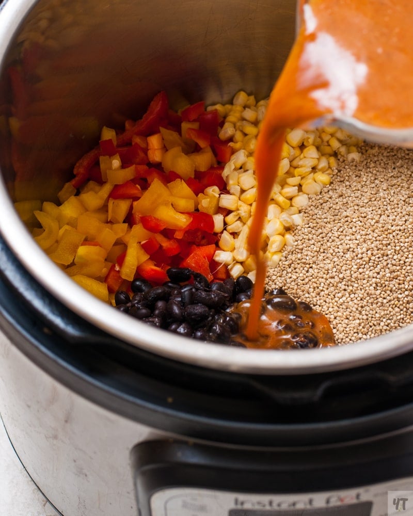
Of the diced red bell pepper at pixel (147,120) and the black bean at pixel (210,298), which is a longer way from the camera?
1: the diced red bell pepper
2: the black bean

1

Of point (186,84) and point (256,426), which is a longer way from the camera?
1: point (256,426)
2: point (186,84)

2

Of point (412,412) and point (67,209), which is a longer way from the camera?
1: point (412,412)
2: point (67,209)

2

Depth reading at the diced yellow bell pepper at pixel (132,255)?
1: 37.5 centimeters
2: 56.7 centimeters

1

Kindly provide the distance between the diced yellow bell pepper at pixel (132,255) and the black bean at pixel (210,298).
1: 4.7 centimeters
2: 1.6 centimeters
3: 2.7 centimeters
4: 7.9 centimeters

1

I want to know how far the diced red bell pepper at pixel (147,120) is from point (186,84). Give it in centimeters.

2.7 centimeters

